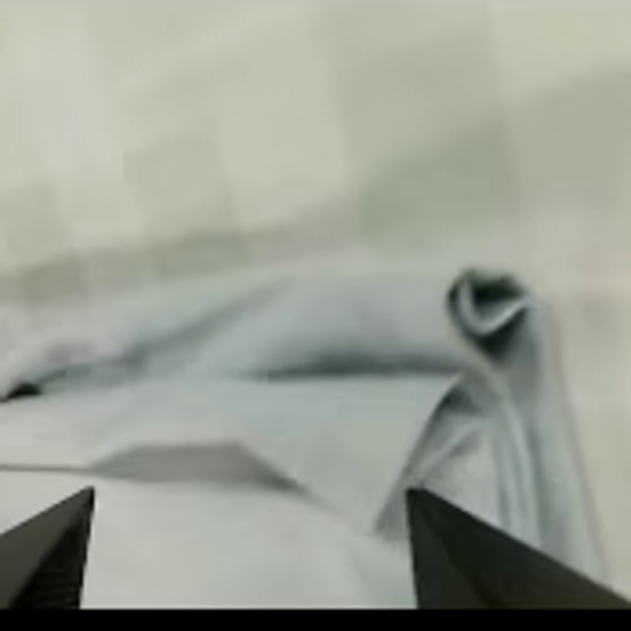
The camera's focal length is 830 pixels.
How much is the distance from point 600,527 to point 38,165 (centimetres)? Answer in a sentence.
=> Measured point to point, point 600,527 and point 38,165 are 20.5 cm apart.
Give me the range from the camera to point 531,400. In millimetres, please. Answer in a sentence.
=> In camera coordinates, point 531,400 has a depth of 193 mm.
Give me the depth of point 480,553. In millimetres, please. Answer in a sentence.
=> From the viewpoint of this photo, point 480,553 is 158 mm away.
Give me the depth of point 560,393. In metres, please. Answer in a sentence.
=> From the viewpoint of this photo, point 560,393 is 0.189 m away.
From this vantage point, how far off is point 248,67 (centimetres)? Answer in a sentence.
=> The camera sees point 248,67 at a depth of 20.9 cm.
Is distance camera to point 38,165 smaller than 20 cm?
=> nope
